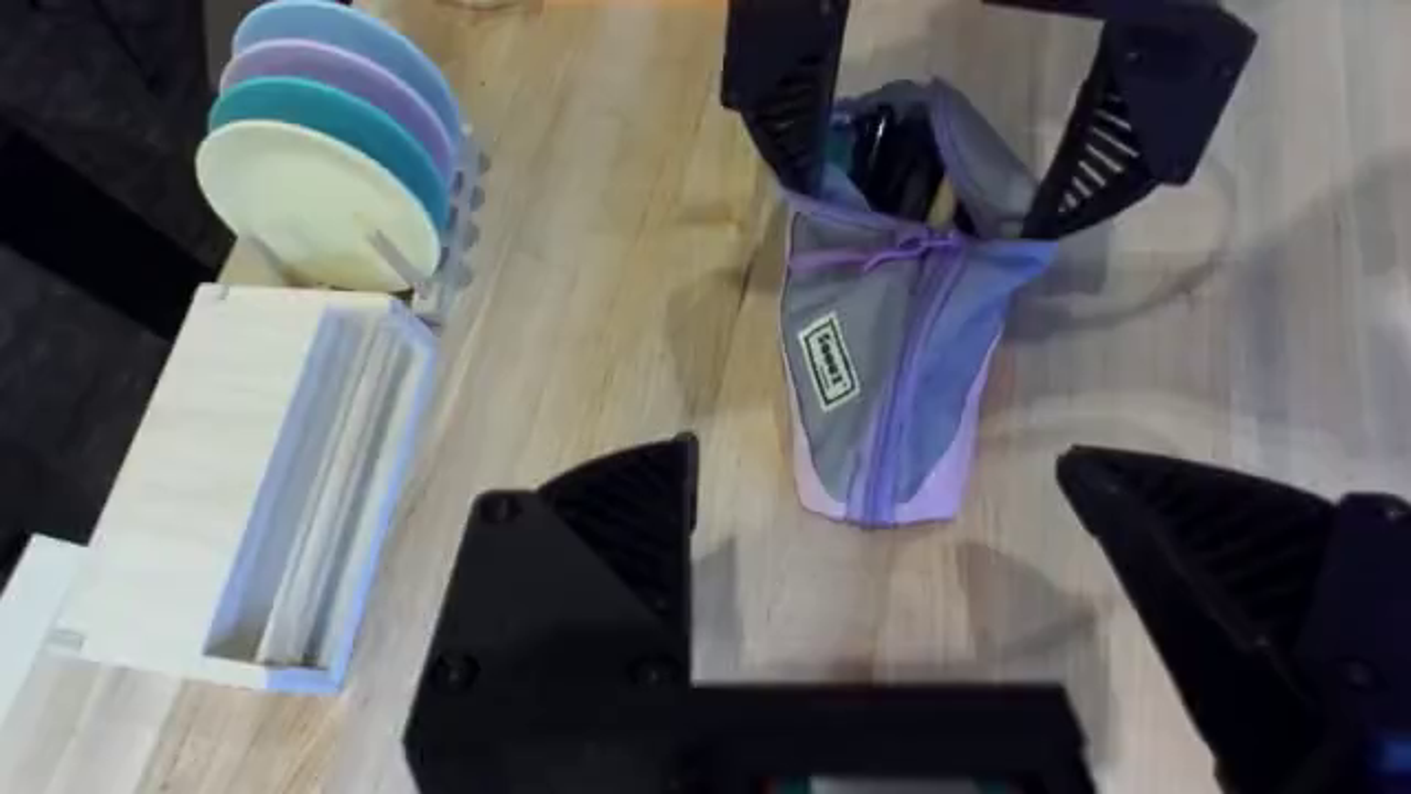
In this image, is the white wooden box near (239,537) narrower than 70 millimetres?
nope
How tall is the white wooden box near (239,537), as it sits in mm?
It stands 55 millimetres high.
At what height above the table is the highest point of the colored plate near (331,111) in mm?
Its top is 119 millimetres up.
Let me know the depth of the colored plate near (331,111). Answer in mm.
I'd estimate 363 millimetres.
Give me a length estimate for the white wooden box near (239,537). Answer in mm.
It's about 183 millimetres long.
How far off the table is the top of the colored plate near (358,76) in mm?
Its top is 120 millimetres up.
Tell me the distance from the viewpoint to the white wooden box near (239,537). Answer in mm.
Roughly 352 millimetres.
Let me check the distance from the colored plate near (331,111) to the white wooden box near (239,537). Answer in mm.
Approximately 194 millimetres.
